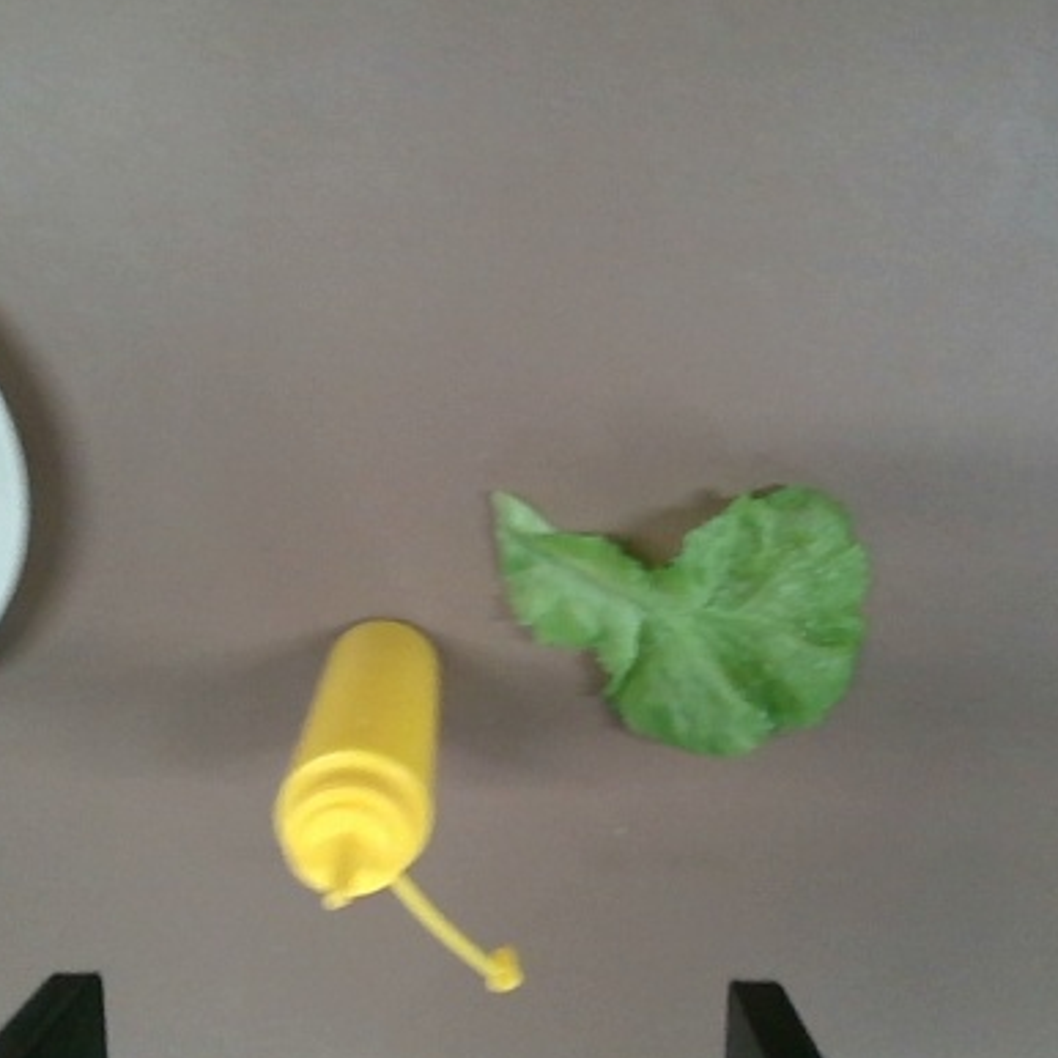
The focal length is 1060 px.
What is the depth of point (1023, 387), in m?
0.424
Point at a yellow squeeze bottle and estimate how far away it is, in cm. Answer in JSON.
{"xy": [357, 790], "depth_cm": 32.0}
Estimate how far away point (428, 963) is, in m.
0.510
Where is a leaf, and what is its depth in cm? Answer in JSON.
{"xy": [727, 648], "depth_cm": 44.9}
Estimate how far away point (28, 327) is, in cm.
41.0
